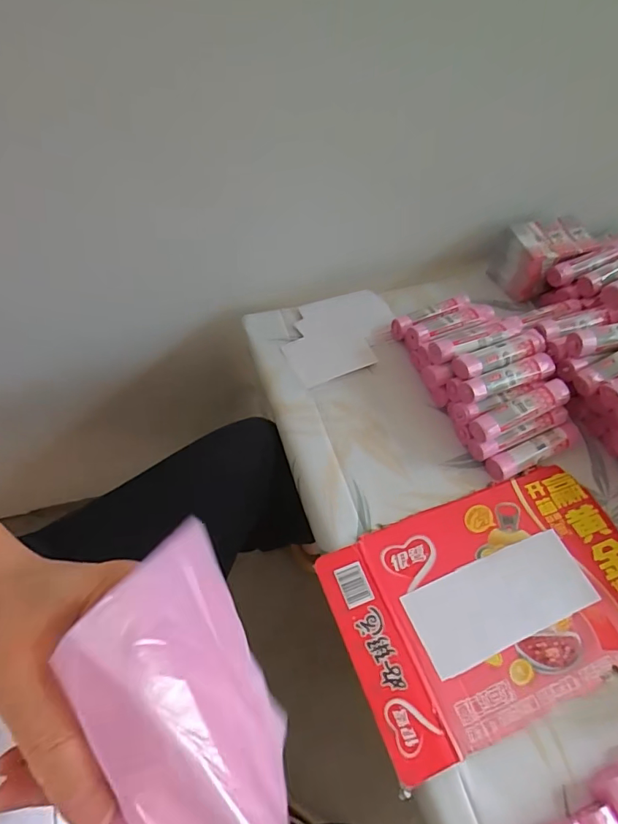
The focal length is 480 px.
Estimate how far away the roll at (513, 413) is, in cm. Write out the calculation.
Edges: (470, 434), (567, 386)
Real span ≈ 12.2 cm
Span in pixels = √((567 - 470)² + (434 - 386)²) = 108 px
Depth = focal length · real span / span in pixels = 480 · 12.2 / 108 = 54.2 cm
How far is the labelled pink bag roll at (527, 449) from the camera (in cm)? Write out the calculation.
Edges: (488, 473), (578, 430)
Real span ≈ 11.5 cm
Span in pixels = √((578 - 488)² + (473 - 430)²) = 100 px
Depth = focal length · real span / span in pixels = 480 · 11.5 / 100 = 55.2 cm
